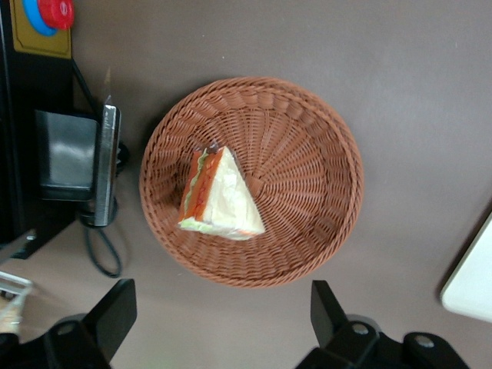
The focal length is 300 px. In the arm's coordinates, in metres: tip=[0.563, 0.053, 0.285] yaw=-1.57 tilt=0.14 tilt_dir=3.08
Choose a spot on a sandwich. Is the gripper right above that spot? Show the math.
Sandwich: pixel (217, 204)
Where the gripper would land: (238, 175)
Gap right in the image ≈ -0.022 m
Gap up in the image ≈ -0.020 m
Image right, in the arm's axes = (cos(yaw), sin(yaw)) = (cos(-1.57), sin(-1.57)) = (0.001, -1.000)
Image up, in the arm's axes = (-sin(yaw), cos(yaw)) = (1.000, 0.001)
Move = gap right × image right + gap up × image up = -0.022 × (0.001, -1.000) + (-0.020) × (1.000, 0.001) = (-0.020, 0.022) m
Goal = tip + move = (0.563, 0.053) + (-0.020, 0.022) = (0.543, 0.075) m
Distance to move = √((-0.020)² + 0.022²) = 0.030 m
Lined up (within 0.02 m)? 0.030 ≥ 0.02, so no
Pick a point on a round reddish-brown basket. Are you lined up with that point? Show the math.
Round reddish-brown basket: pixel (294, 146)
Where the gripper would land: (238, 175)
Gap right in the image ≈ 0.076 m
Gap up in the image ≈ 0.030 m
Image right, in the arm's axes = (cos(yaw), sin(yaw)) = (cos(-1.57), sin(-1.57)) = (0.001, -1.000)
Image up, in the arm's axes = (-sin(yaw), cos(yaw)) = (1.000, 0.001)
Move = gap right × image right + gap up × image up = 0.076 × (0.001, -1.000) + 0.030 × (1.000, 0.001) = (0.030, -0.076) m
Goal = tip + move = (0.563, 0.053) + (0.030, -0.076) = (0.593, -0.023) m
Distance to move = √(0.030² + (-0.076)²) = 0.082 m
Lined up (within 0.02 m)? 0.082 ≥ 0.02, so no
